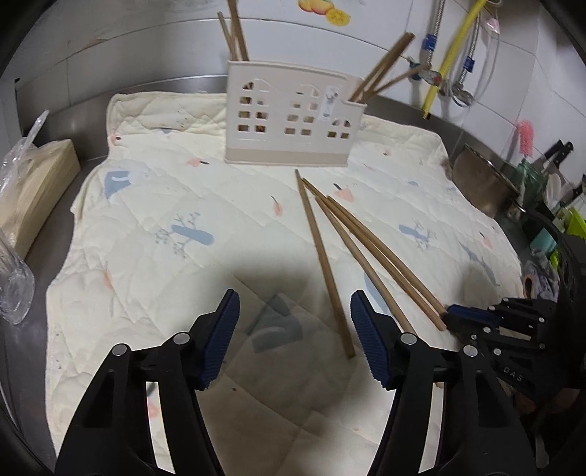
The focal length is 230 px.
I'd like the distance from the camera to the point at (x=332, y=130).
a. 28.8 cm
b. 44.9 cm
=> a
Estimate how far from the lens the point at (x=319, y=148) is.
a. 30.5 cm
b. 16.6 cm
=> a
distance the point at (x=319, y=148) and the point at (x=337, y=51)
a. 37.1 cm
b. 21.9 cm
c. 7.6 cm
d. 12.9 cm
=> b
